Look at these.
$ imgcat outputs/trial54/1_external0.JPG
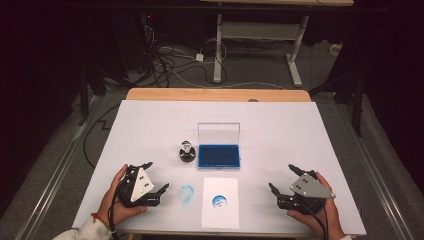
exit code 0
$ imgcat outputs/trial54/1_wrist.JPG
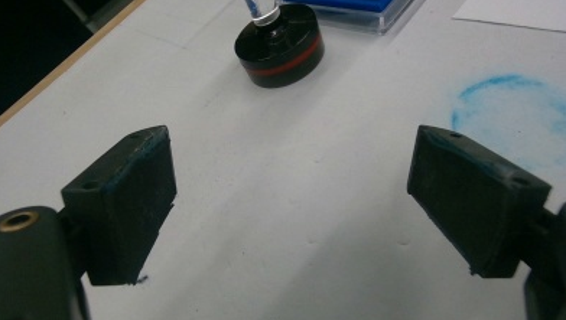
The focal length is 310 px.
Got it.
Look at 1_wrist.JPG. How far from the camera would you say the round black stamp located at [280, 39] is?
Roughly 17.7 cm from the viewpoint.
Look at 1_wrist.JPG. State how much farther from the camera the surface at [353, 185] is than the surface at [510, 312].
4.2 cm more distance.
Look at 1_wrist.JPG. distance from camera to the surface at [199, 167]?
That's 17.7 cm.
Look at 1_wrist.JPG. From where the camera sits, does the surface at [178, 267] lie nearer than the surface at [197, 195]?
yes
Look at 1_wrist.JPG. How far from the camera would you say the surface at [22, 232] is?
It's roughly 6.0 cm from the lens.
